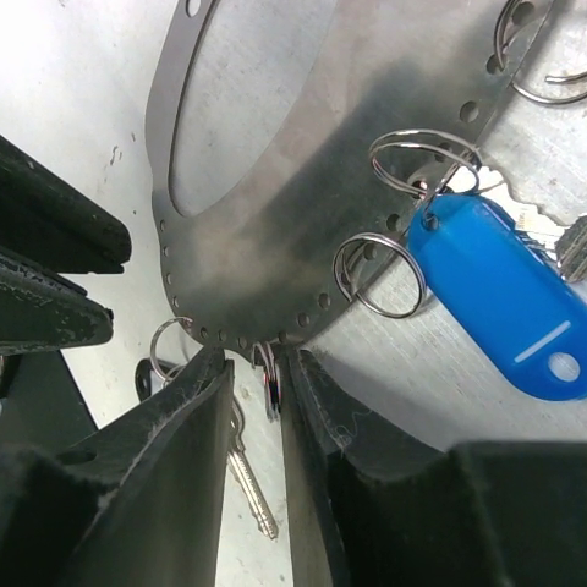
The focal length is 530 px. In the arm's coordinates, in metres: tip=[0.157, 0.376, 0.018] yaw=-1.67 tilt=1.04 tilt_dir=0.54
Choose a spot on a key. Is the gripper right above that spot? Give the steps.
Key: pixel (267, 516)
Going straight down, the gripper lands at: (271, 353)
Offset right in the picture ~ -0.007 m
Offset up in the picture ~ -0.055 m
Picture right, in the arm's axes = (cos(yaw), sin(yaw)) = (cos(-1.67), sin(-1.67)) = (-0.099, -0.995)
Picture up, in the arm's axes = (-sin(yaw), cos(yaw)) = (0.995, -0.099)
Move = offset right * picture right + offset up * picture up = -0.007 * (-0.099, -0.995) + (-0.055) * (0.995, -0.099) = (-0.054, 0.012) m
New position = tip + move = (0.157, 0.376) + (-0.054, 0.012) = (0.103, 0.388) m
Distance to move = sqrt((-0.054)**2 + 0.012**2) = 0.055 m
Lined up (within 0.02 m)? 0.055 >= 0.02, so no
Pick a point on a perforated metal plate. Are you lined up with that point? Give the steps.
Perforated metal plate: pixel (404, 73)
Going straight down, the gripper lands at: (271, 353)
Offset right in the picture ~ 0.039 m
Offset up in the picture ~ 0.071 m
Picture right, in the arm's axes = (cos(yaw), sin(yaw)) = (cos(-1.67), sin(-1.67)) = (-0.099, -0.995)
Picture up, in the arm's axes = (-sin(yaw), cos(yaw)) = (0.995, -0.099)
Move = offset right * picture right + offset up * picture up = 0.039 * (-0.099, -0.995) + 0.071 * (0.995, -0.099) = (0.067, -0.046) m
New position = tip + move = (0.157, 0.376) + (0.067, -0.046) = (0.224, 0.330) m
Distance to move = sqrt(0.067**2 + (-0.046)**2) = 0.081 m
Lined up (within 0.02 m)? 0.081 >= 0.02, so no
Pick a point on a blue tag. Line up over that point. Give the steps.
Blue tag: pixel (515, 306)
Going straight down, the gripper lands at: (271, 353)
Offset right in the picture ~ 0.067 m
Offset up in the picture ~ 0.021 m
Picture right, in the arm's axes = (cos(yaw), sin(yaw)) = (cos(-1.67), sin(-1.67)) = (-0.099, -0.995)
Picture up, in the arm's axes = (-sin(yaw), cos(yaw)) = (0.995, -0.099)
Move = offset right * picture right + offset up * picture up = 0.067 * (-0.099, -0.995) + 0.021 * (0.995, -0.099) = (0.014, -0.069) m
New position = tip + move = (0.157, 0.376) + (0.014, -0.069) = (0.171, 0.307) m
Distance to move = sqrt(0.014**2 + (-0.069)**2) = 0.070 m
Already lined up (within 0.02 m)? 0.070 >= 0.02, so no
